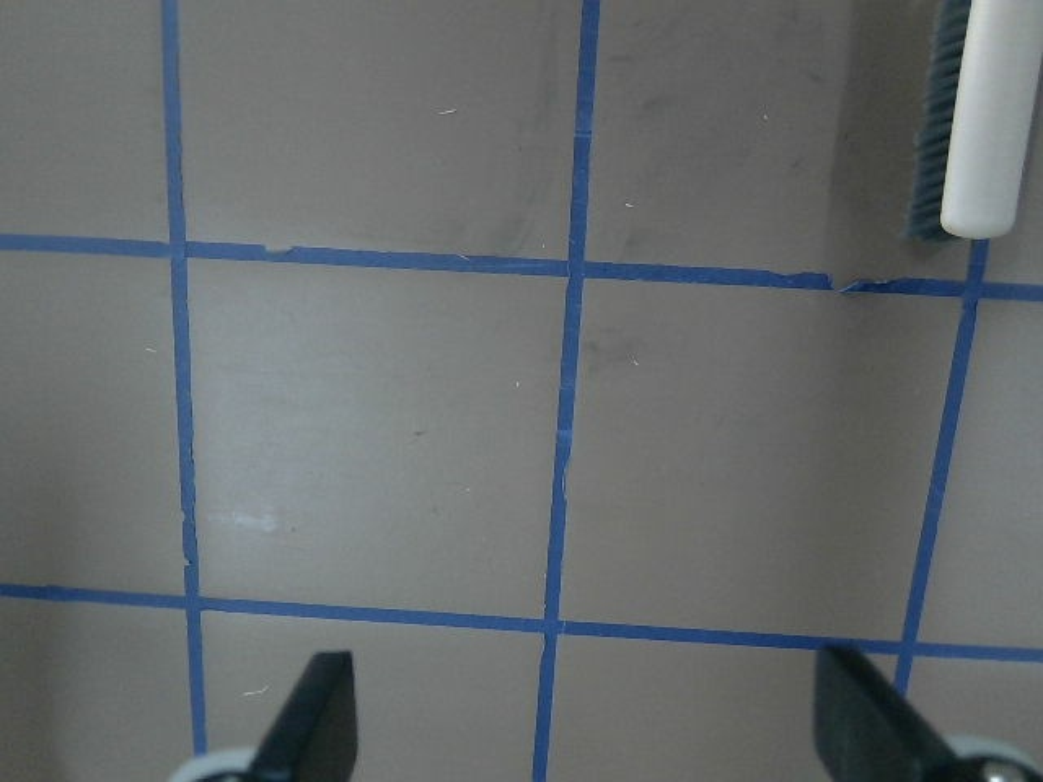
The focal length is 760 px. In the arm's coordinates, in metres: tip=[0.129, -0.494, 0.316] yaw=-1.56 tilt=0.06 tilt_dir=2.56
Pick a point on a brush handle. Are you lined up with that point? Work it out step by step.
Brush handle: pixel (1004, 28)
Spot straight below the gripper: (563, 408)
Gap right in the image ≈ 0.218 m
Gap up in the image ≈ 0.197 m
Image right, in the arm's axes = (cos(yaw), sin(yaw)) = (cos(-1.56), sin(-1.56)) = (0.011, -1.000)
Image up, in the arm's axes = (-sin(yaw), cos(yaw)) = (1.000, 0.011)
Move = gap right · image right + gap up · image up = 0.218 · (0.011, -1.000) + 0.197 · (1.000, 0.011) = (0.199, -0.216) m
New position = tip + move = (0.129, -0.494) + (0.199, -0.216) = (0.328, -0.710) m
Distance to move = √(0.199² + (-0.216)²) = 0.294 m
Lined up (within 0.02 m)? 0.294 ≥ 0.02, so no
